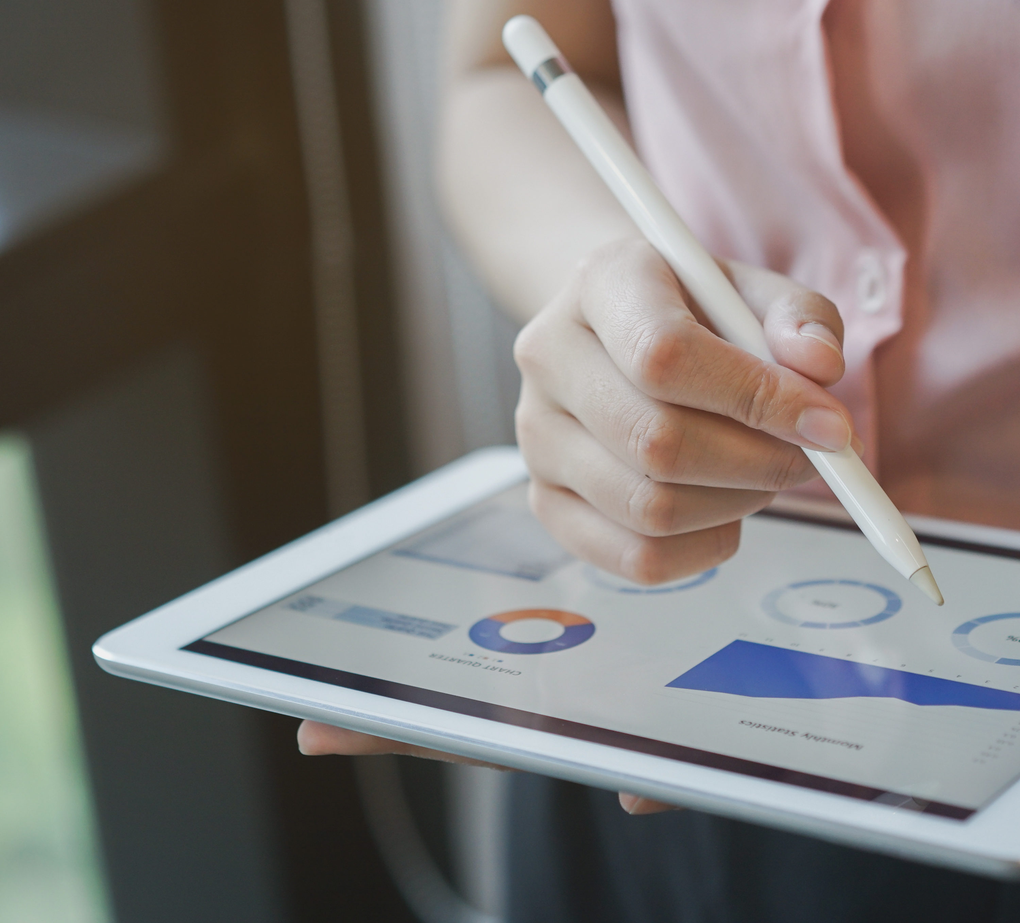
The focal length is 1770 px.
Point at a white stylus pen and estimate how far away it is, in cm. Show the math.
Location: (703, 278)
Opposite edges: (511, 20), (939, 605)
Apparent size = √((939 - 511)² + (605 - 20)²) = 725 px
Physical size ≈ 16.5 cm
Distance = focal length · physical size / apparent size = 1770 · 16.5 / 725 = 40.3 cm
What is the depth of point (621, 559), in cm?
41.0
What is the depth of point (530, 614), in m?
0.413
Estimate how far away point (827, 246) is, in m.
0.471
